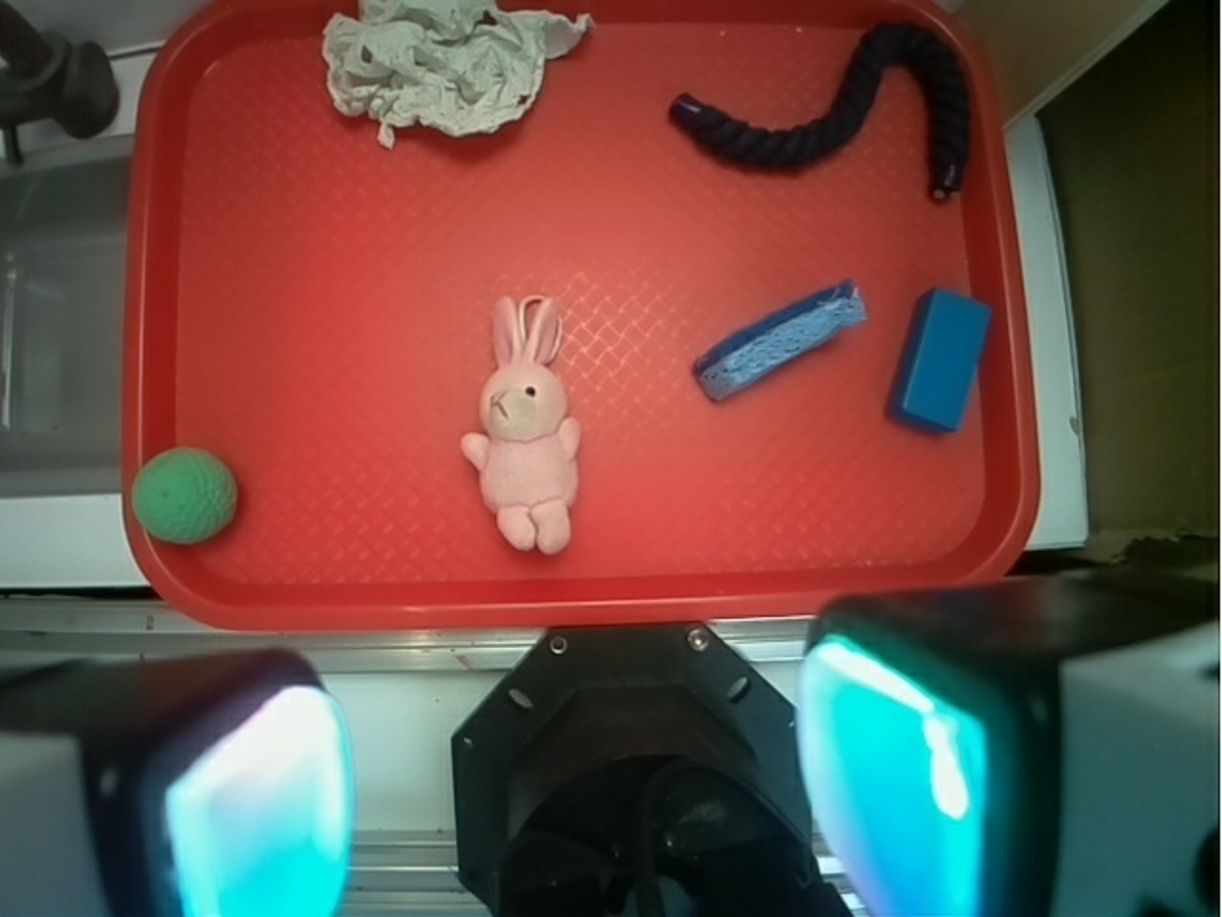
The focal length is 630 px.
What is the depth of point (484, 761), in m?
0.255
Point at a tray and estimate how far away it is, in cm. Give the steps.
Position in the image: (191, 285)
Opposite edges: (126, 315), (1022, 315)
Span in pixels = 1022 − 126 = 896 px
Real span ≈ 40.4 cm
Distance from the camera = focal length × real span ÷ span in pixels = 630 × 40.4 ÷ 896 = 28.4 cm
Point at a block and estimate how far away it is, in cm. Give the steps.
Position in the image: (940, 358)
Opposite edges: (921, 429), (960, 295)
Span in pixels = √((960 − 921)² + (429 − 295)²) = 140 px
Real span ≈ 6.4 cm
Distance from the camera = focal length × real span ÷ span in pixels = 630 × 6.4 ÷ 140 = 28.8 cm
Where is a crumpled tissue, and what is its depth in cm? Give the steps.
Position in the image: (443, 58)
Opposite edges: (327, 74), (543, 74)
Span in pixels = 543 − 327 = 216 px
Real span ≈ 9.7 cm
Distance from the camera = focal length × real span ÷ span in pixels = 630 × 9.7 ÷ 216 = 28.3 cm
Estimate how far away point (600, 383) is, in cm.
28.3
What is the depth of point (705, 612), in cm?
26.7
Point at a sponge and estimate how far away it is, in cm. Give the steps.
Position in the image: (778, 342)
Opposite edges: (702, 383), (859, 292)
Span in pixels = √((859 − 702)² + (383 − 292)²) = 181 px
Real span ≈ 7.4 cm
Distance from the camera = focal length × real span ÷ span in pixels = 630 × 7.4 ÷ 181 = 25.8 cm
